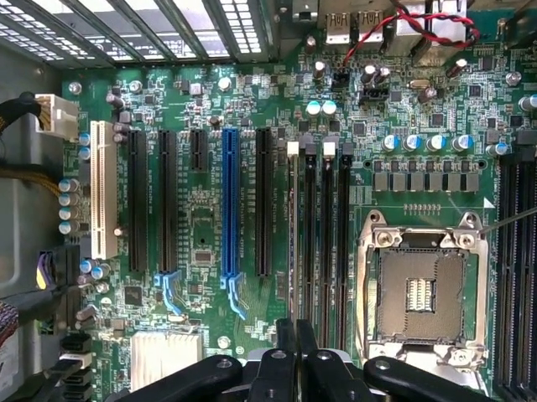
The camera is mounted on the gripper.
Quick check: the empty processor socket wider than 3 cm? Yes.
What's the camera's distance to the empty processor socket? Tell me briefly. Roughly 20.0 cm.
